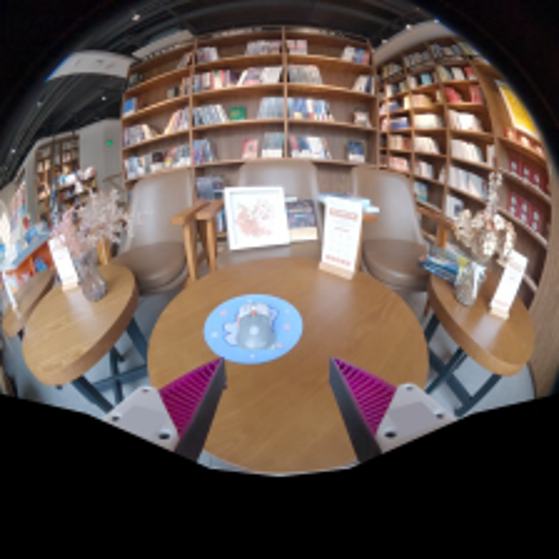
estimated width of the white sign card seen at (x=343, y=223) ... 91 mm
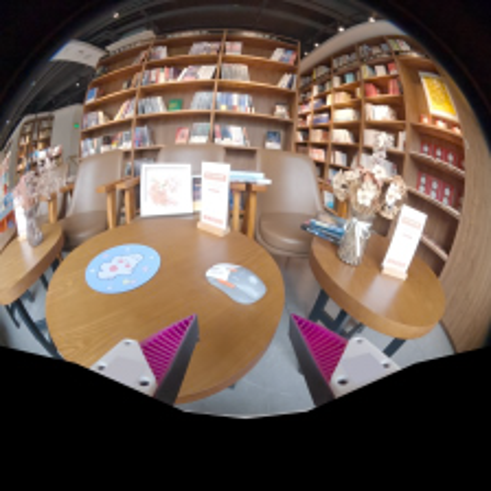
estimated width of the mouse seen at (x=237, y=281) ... 63 mm
